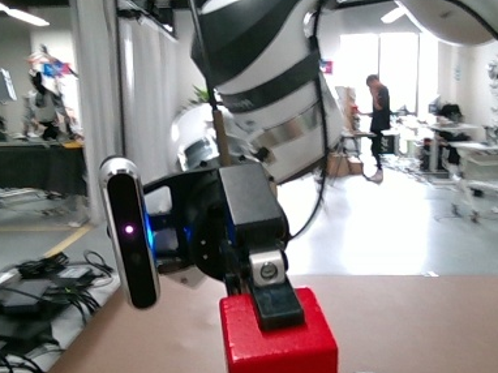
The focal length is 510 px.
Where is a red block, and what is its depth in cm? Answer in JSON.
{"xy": [282, 371], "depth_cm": 27.8}
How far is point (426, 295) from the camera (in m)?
1.23
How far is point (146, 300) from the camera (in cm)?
34.8
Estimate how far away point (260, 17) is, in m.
0.44
